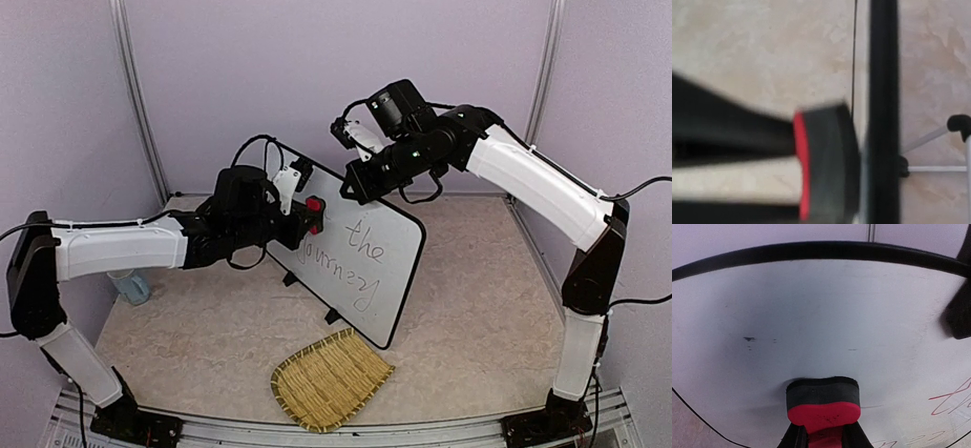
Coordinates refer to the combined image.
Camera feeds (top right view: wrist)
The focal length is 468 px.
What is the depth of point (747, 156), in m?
0.181
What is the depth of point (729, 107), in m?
0.153
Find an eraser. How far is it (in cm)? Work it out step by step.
Pixel: (826, 171)
Edges: (802, 173), (860, 169)
Size in the image = sqrt((860 - 802)^2 + (173 - 169)^2) = 58 px
True size ≈ 1.8 cm
Depth = focal length * true size / size in the image = 468 * 1.8 / 58 = 14.5 cm
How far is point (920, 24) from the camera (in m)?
0.442
